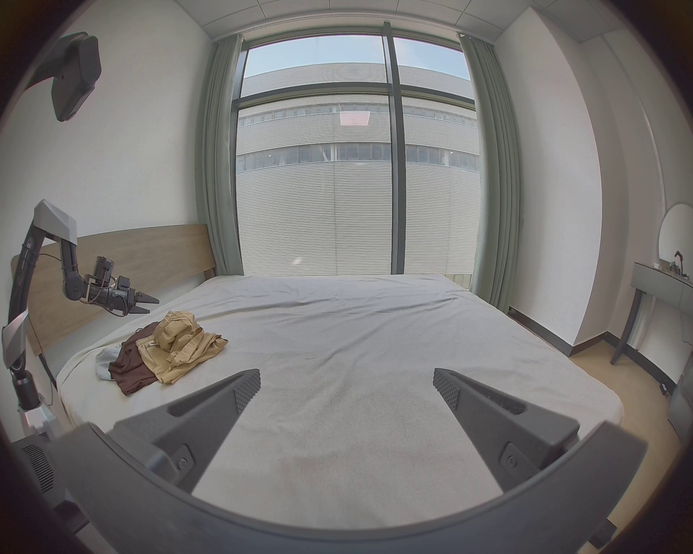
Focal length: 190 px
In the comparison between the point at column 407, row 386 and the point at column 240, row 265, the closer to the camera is the point at column 407, row 386.
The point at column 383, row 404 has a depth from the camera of thirty-seven centimetres.
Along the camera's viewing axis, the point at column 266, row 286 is one hundred twenty-two centimetres out.
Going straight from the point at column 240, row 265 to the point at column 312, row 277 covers sixty-eight centimetres.
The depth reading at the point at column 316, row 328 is seventy-one centimetres.
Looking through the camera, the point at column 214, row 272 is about one hundred forty-eight centimetres away.
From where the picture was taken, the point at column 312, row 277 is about one hundred forty-three centimetres away.
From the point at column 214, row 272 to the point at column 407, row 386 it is one hundred seventy-four centimetres.
